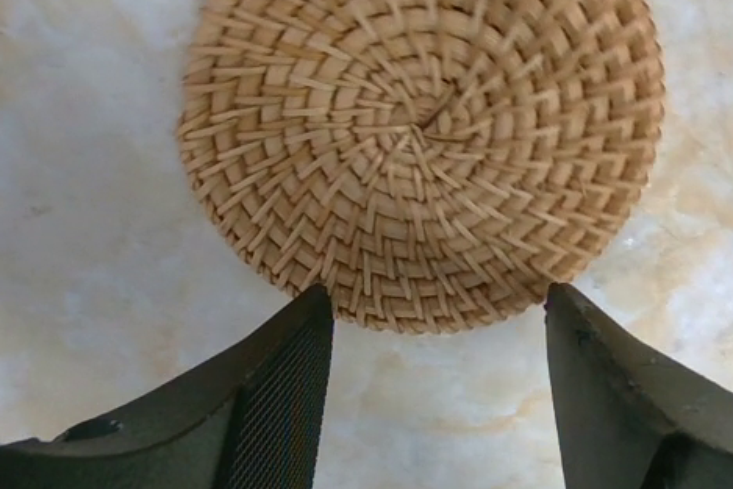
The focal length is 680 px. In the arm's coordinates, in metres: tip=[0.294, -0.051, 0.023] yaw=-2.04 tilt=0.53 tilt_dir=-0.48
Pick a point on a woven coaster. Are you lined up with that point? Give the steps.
Woven coaster: at (422, 97)
Where the gripper would land: (439, 297)
Gap right in the picture ≈ -0.004 m
Gap up in the picture ≈ 0.045 m
Picture right, in the arm's axes = (cos(yaw), sin(yaw)) = (cos(-2.04), sin(-2.04)) = (-0.452, -0.892)
Picture up, in the arm's axes = (-sin(yaw), cos(yaw)) = (0.892, -0.452)
Move = gap right * picture right + gap up * picture up = -0.004 * (-0.452, -0.892) + 0.045 * (0.892, -0.452) = (0.042, -0.017) m
Goal = tip + move = (0.294, -0.051) + (0.042, -0.017) = (0.336, -0.068) m
Distance to move = sqrt(0.042^2 + (-0.017)^2) = 0.045 m
Lined up (within 0.02 m)? 0.045 >= 0.02, so no
